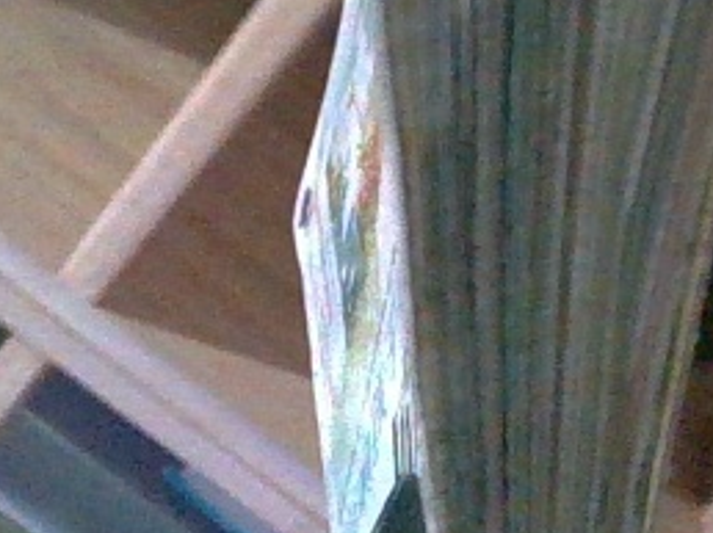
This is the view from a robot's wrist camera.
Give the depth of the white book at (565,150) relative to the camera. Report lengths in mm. 60mm
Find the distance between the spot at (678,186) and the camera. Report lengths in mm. 62mm
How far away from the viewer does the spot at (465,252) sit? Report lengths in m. 0.062m
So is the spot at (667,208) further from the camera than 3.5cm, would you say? yes
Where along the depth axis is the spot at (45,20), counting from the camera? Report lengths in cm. 51.2cm
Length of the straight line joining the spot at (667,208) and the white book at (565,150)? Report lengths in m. 0.007m
